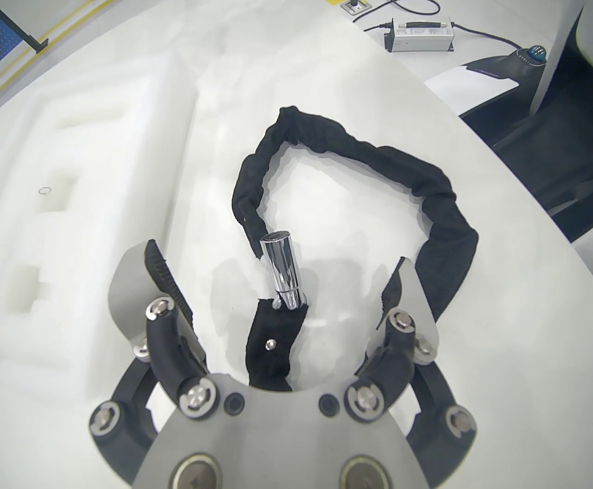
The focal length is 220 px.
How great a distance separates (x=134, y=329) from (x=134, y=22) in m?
0.48

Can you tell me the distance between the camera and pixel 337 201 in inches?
6.96

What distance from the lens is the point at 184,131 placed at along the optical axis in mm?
214

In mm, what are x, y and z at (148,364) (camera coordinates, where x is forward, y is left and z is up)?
(81, 51, -44)

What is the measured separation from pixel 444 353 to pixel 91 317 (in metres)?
0.23

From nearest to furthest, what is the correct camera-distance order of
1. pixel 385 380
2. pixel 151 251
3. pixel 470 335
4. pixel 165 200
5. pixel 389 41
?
pixel 385 380
pixel 151 251
pixel 470 335
pixel 165 200
pixel 389 41

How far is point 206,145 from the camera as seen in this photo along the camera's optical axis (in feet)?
0.70

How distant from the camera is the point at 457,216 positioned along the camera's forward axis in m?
0.14

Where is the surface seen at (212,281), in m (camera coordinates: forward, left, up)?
(0.175, 0.056, -0.026)

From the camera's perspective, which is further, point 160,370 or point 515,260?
point 515,260

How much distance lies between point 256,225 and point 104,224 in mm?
113

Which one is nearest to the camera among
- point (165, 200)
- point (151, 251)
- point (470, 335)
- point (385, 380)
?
point (385, 380)

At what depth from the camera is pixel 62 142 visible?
0.20m

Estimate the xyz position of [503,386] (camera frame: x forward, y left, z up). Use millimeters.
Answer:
(126, -138, -86)

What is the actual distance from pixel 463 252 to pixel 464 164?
8.6 centimetres

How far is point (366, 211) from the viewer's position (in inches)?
6.72

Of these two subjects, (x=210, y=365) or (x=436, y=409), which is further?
(x=210, y=365)

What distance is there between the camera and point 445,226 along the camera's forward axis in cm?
13.8

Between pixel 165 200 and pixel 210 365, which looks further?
pixel 165 200

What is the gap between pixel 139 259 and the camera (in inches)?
3.83

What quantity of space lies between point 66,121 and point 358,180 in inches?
11.96

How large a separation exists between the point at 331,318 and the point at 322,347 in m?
0.02

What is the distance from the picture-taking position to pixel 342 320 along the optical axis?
152 millimetres
